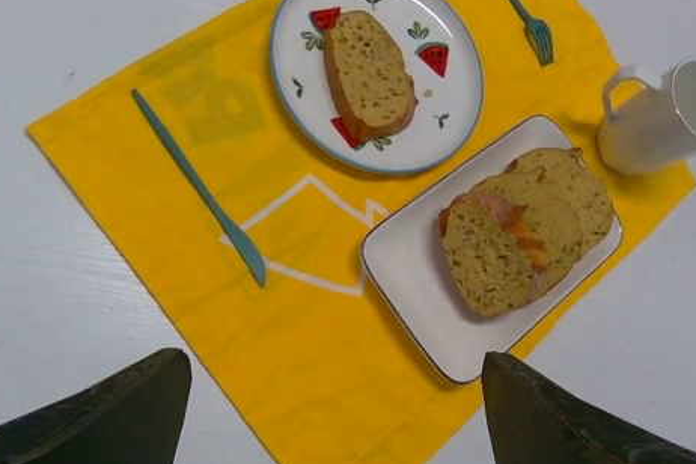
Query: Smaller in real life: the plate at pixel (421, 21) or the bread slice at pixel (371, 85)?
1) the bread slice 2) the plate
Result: 1
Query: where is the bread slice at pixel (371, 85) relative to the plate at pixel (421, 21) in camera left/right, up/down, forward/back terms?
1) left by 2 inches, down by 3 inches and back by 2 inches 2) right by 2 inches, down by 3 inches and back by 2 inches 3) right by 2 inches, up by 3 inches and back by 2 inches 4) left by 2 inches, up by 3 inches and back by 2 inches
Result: 1
